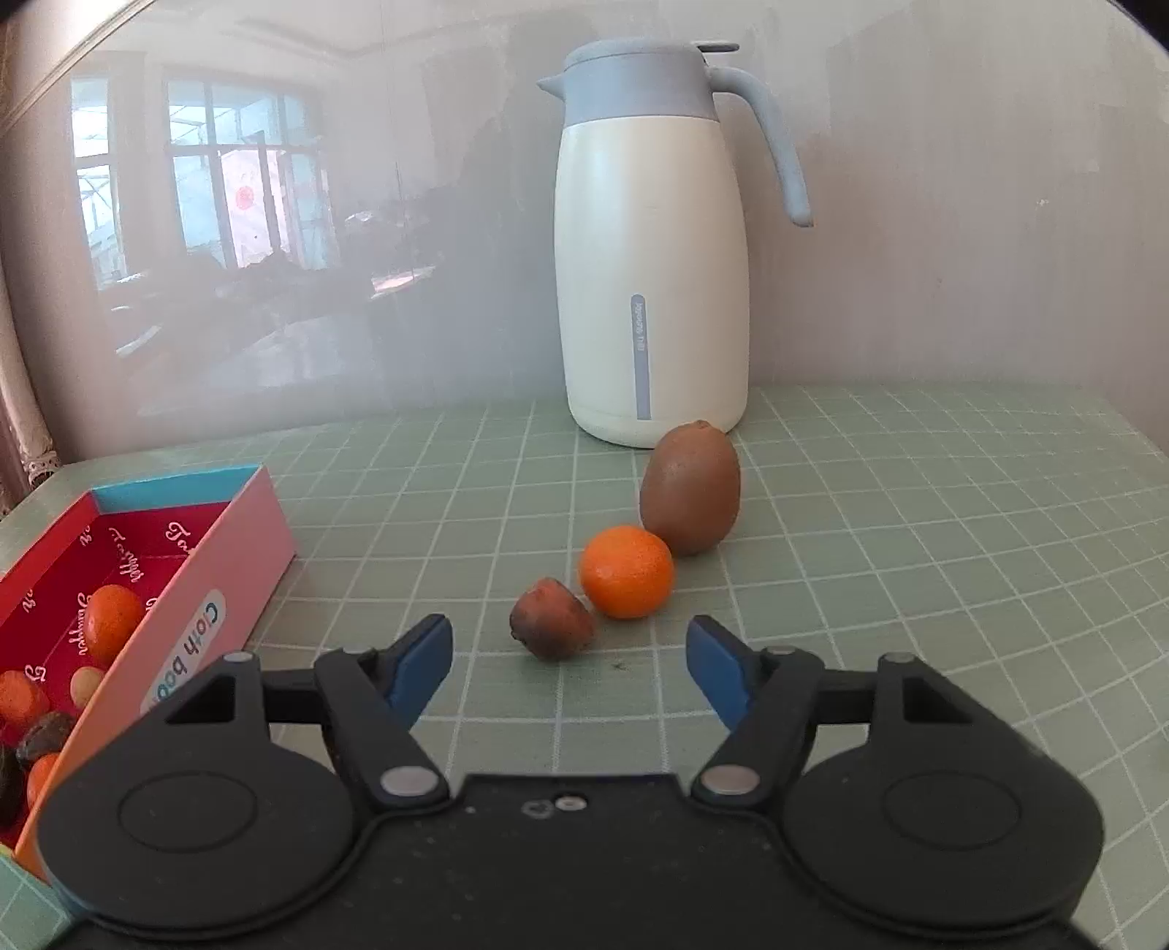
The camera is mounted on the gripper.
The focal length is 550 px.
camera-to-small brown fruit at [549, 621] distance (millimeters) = 193
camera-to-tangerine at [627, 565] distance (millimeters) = 207
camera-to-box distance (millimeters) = 196
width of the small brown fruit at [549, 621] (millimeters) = 29
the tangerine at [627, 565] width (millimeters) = 38
